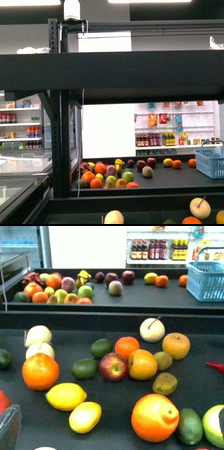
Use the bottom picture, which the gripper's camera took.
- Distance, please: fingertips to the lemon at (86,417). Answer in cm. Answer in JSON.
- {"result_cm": 45.0}
